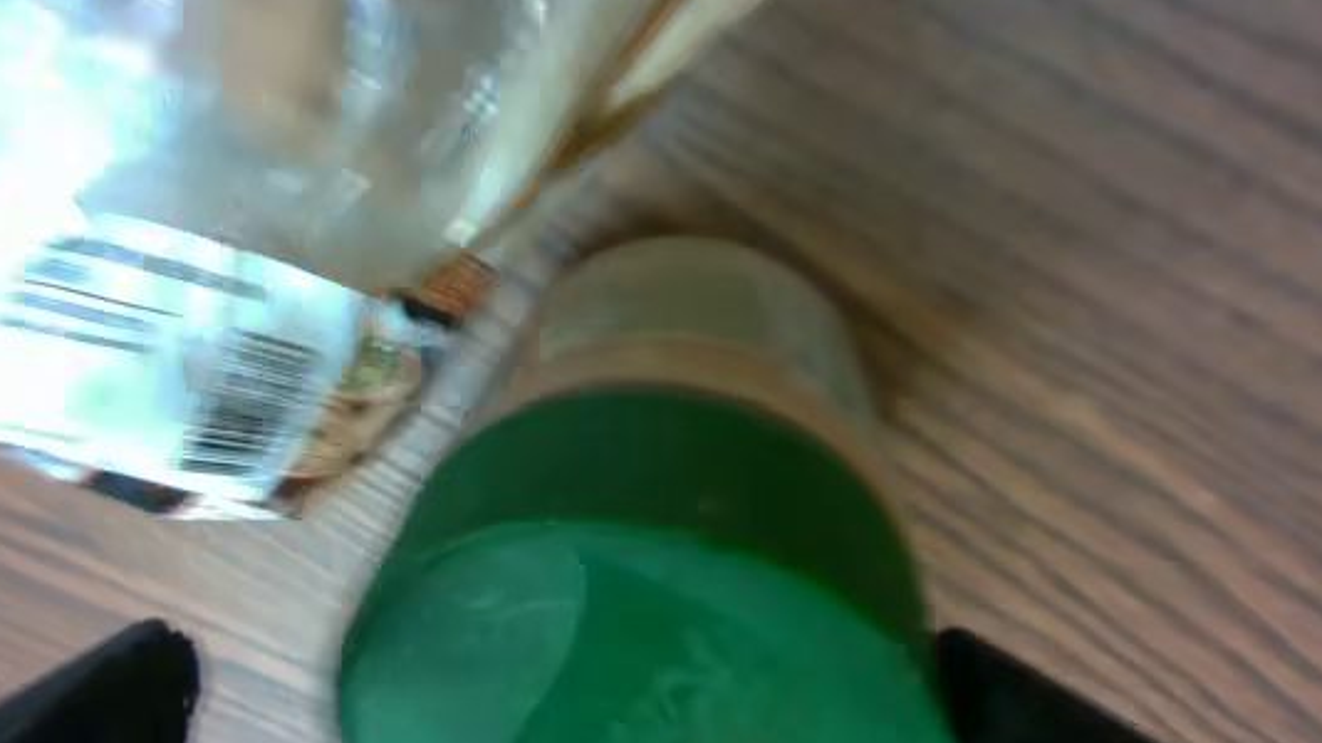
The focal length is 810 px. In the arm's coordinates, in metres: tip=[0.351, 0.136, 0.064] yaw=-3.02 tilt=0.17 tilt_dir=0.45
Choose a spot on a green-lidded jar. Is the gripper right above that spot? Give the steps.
Green-lidded jar: pixel (637, 650)
Going straight down, the gripper lands at: (570, 668)
Error right in the image ≈ 0.009 m
Error up in the image ≈ 0.017 m
Image right, in the arm's axes = (cos(yaw), sin(yaw)) = (cos(-3.02), sin(-3.02)) = (-0.993, -0.121)
Image up, in the arm's axes = (-sin(yaw), cos(yaw)) = (0.121, -0.993)
Move = error right × image right + error up × image up = 0.009 × (-0.993, -0.121) + 0.017 × (0.121, -0.993) = (-0.007, -0.018) m
New position = tip + move = (0.351, 0.136) + (-0.007, -0.018) = (0.344, 0.118) m
Distance to move = √((-0.007)² + (-0.018)²) = 0.019 m
Lined up (within 0.02 m)? 0.019 < 0.02, so yes
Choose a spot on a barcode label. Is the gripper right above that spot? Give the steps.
Barcode label: pixel (258, 399)
Going straight down, the gripper lands at: (570, 668)
Error right in the image ≈ -0.052 m
Error up in the image ≈ 0.015 m
Image right, in the arm's axes = (cos(yaw), sin(yaw)) = (cos(-3.02), sin(-3.02)) = (-0.993, -0.121)
Image up, in the arm's axes = (-sin(yaw), cos(yaw)) = (0.121, -0.993)
Move = error right × image right + error up × image up = -0.052 × (-0.993, -0.121) + 0.015 × (0.121, -0.993) = (0.053, -0.009) m
New position = tip + move = (0.351, 0.136) + (0.053, -0.009) = (0.404, 0.127) m
Distance to move = √(0.053² + (-0.009)²) = 0.054 m
Lined up (within 0.02 m)? 0.054 ≥ 0.02, so no
